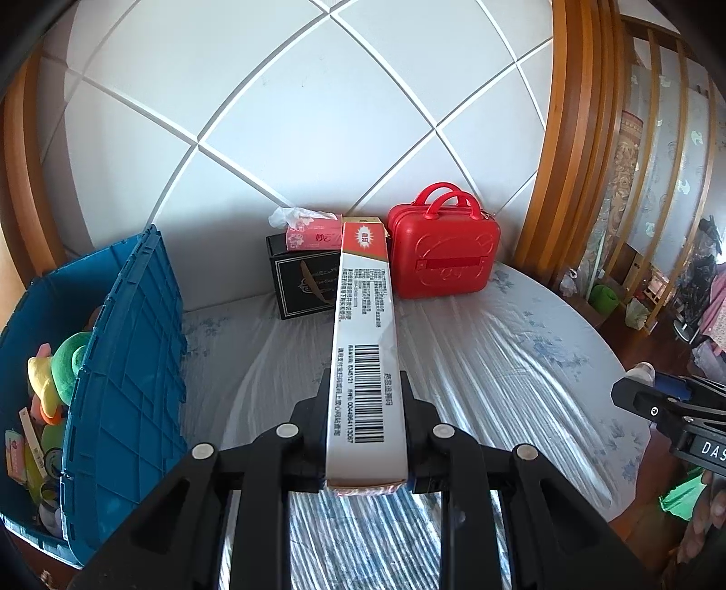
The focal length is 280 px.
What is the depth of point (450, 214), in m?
0.64
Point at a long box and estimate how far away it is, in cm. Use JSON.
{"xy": [366, 459], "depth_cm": 7.0}
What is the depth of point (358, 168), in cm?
63.7
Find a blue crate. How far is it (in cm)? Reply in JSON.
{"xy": [127, 369], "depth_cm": 23.6}
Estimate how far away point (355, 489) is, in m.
0.07
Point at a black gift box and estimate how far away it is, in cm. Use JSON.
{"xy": [303, 275], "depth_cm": 61.0}
